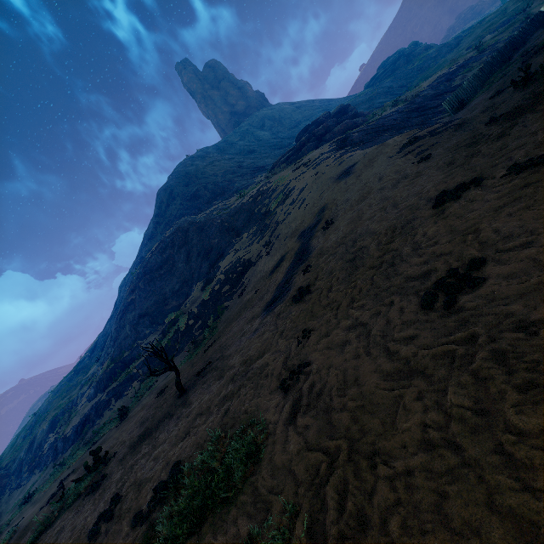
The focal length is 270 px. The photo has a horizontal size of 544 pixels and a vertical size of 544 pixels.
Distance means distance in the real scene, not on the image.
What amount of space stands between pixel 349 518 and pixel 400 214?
591cm

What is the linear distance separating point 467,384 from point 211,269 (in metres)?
21.9

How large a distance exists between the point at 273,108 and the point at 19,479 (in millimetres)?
83897

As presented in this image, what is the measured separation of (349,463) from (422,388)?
801 millimetres

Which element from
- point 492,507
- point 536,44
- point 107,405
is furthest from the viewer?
point 107,405

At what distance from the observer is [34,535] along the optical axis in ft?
24.4

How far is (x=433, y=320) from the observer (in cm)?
268

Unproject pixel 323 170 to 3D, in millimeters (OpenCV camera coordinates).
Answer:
(3117, -6156, 16484)

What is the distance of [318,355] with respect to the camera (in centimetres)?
380

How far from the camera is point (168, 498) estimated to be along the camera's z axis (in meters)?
3.67

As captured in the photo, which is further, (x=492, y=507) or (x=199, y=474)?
(x=199, y=474)

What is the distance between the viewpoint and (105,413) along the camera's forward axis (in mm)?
19281

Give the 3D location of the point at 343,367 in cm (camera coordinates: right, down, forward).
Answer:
(82, 110, 312)

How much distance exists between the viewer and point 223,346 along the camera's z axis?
9883 millimetres

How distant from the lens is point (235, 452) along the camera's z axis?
310cm

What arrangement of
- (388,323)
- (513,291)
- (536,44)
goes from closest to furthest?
(513,291) < (388,323) < (536,44)

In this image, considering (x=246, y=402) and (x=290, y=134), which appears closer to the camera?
(x=246, y=402)

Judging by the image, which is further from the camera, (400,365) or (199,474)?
(199,474)

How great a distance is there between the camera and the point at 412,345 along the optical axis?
257cm

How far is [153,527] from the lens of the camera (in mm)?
3355

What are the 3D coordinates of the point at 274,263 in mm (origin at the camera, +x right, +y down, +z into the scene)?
(145, -436, 13273)

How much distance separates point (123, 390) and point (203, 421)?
1828 cm

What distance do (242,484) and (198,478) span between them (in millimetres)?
871
